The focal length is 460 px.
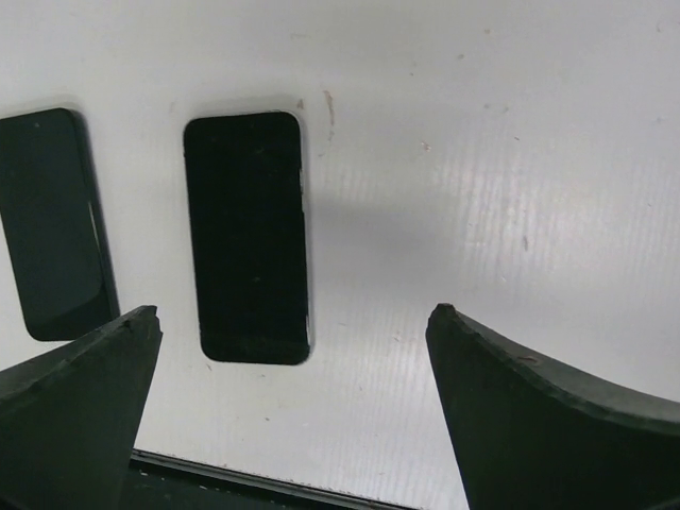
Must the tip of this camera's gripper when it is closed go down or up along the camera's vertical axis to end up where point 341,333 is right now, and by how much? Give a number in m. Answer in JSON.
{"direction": "down", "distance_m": 0.027}

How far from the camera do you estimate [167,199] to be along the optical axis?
0.277m

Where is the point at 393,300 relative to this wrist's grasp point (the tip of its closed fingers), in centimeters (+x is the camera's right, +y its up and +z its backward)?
(4.5, -0.7, -11.9)

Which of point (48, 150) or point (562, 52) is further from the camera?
point (48, 150)

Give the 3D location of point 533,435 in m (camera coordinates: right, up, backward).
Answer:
(0.036, -0.034, -0.089)

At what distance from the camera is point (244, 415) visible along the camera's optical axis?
0.292m

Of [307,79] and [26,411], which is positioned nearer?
[26,411]

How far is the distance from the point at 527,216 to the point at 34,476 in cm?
24.0

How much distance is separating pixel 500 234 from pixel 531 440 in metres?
0.178

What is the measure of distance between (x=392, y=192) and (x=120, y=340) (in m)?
0.177

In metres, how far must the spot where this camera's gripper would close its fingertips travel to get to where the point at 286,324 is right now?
0.129

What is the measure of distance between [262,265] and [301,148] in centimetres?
7.1

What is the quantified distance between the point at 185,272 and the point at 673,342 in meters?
0.274

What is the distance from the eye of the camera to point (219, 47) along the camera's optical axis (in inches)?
10.18

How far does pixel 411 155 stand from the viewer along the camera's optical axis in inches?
9.99

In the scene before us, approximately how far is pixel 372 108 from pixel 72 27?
0.193 metres

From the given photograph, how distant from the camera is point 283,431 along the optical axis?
0.290 meters

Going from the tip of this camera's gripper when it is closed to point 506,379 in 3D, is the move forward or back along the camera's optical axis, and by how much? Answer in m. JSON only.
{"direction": "back", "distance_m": 0.049}

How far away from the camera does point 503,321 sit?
261 mm

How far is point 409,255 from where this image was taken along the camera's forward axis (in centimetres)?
26.2

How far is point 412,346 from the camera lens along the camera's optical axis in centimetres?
27.0

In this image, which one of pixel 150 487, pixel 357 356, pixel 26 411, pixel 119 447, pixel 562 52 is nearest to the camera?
pixel 26 411

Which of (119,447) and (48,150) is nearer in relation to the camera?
(119,447)

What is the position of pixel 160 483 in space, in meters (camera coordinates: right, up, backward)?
(-0.124, -0.158, -0.304)

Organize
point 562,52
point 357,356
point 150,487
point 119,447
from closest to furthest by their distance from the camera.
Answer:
point 119,447 → point 562,52 → point 357,356 → point 150,487

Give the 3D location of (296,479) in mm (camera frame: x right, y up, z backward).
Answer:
(-28, -146, -294)

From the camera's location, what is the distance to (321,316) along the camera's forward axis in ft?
0.900
